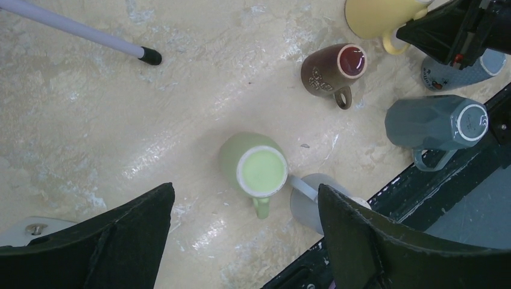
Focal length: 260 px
With the green mug @ (250, 158) as the reference, the brown mug @ (334, 66) lies to the right in the picture.
Carrying the yellow mug @ (375, 16) to the green mug @ (250, 158) means a horizontal move to the left in the frame.
Vertical direction in the photo, the yellow mug @ (375, 16) to the green mug @ (250, 158): down.
